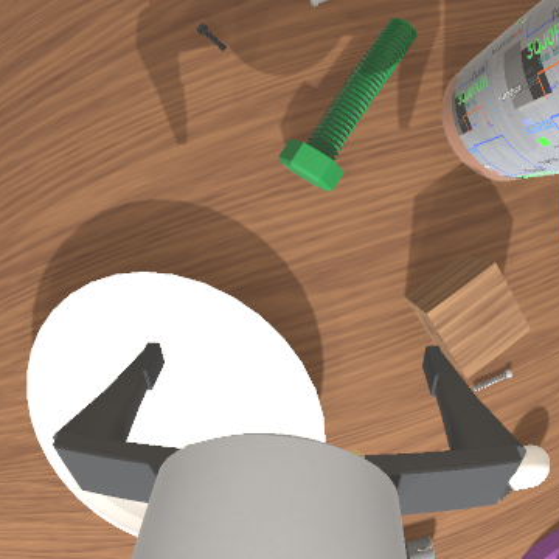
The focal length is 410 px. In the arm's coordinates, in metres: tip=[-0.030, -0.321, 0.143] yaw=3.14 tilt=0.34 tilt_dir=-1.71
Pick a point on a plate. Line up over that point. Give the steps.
Plate: at (194, 384)
Where the gripper would land: (293, 311)
Offset right in the image ≈ -0.051 m
Offset up in the image ≈ -0.038 m
Image right, in the arm's axes = (cos(yaw), sin(yaw)) = (cos(3.14), sin(3.14)) = (-1.000, 0.002)
Image up, in the arm's axes = (-sin(yaw), cos(yaw)) = (-0.002, -1.000)
Move = offset right × image right + offset up × image up = -0.051 × (-1.000, 0.002) + (-0.038) × (-0.002, -1.000) = (0.051, 0.038) m
Target = tip + move = (-0.030, -0.321) + (0.051, 0.038) = (0.021, -0.283) m
Distance to move = √(0.051² + 0.038²) = 0.064 m
Lined up already (within 0.02 m)? 0.064 ≥ 0.02, so no
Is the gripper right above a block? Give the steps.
Block: at (469, 312)
Where the gripper would land: (293, 311)
Offset right in the image ≈ 0.075 m
Offset up in the image ≈ 0.007 m
Image right, in the arm's axes = (cos(yaw), sin(yaw)) = (cos(3.14), sin(3.14)) = (-1.000, 0.002)
Image up, in the arm's axes = (-sin(yaw), cos(yaw)) = (-0.002, -1.000)
Move = offset right × image right + offset up × image up = 0.075 × (-1.000, 0.002) + 0.007 × (-0.002, -1.000) = (-0.075, -0.007) m
Target = tip + move = (-0.030, -0.321) + (-0.075, -0.007) = (-0.105, -0.328) m
Distance to move = √((-0.075)² + (-0.007)²) = 0.075 m
Lined up (within 0.02 m)? 0.075 ≥ 0.02, so no
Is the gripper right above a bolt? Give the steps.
Bolt: at (348, 107)
Where the gripper would land: (293, 311)
Offset right in the image ≈ 0.025 m
Offset up in the image ≈ 0.095 m
Image right, in the arm's axes = (cos(yaw), sin(yaw)) = (cos(3.14), sin(3.14)) = (-1.000, 0.002)
Image up, in the arm's axes = (-sin(yaw), cos(yaw)) = (-0.002, -1.000)
Move = offset right × image right + offset up × image up = 0.025 × (-1.000, 0.002) + 0.095 × (-0.002, -1.000) = (-0.025, -0.095) m
Target = tip + move = (-0.030, -0.321) + (-0.025, -0.095) = (-0.055, -0.416) m
Distance to move = √((-0.025)² + (-0.095)²) = 0.098 m
Lined up (within 0.02 m)? 0.098 ≥ 0.02, so no
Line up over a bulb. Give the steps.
Bulb: at (528, 471)
Where the gripper would land: (293, 311)
Offset right in the image ≈ 0.134 m
Offset up in the image ≈ -0.093 m
Image right, in the arm's axes = (cos(yaw), sin(yaw)) = (cos(3.14), sin(3.14)) = (-1.000, 0.002)
Image up, in the arm's axes = (-sin(yaw), cos(yaw)) = (-0.002, -1.000)
Move = offset right × image right + offset up × image up = 0.134 × (-1.000, 0.002) + (-0.093) × (-0.002, -1.000) = (-0.134, 0.093) m
Target = tip + move = (-0.030, -0.321) + (-0.134, 0.093) = (-0.164, -0.228) m
Distance to move = √((-0.134)² + 0.093²) = 0.163 m
Lined up already (within 0.02 m)? 0.163 ≥ 0.02, so no
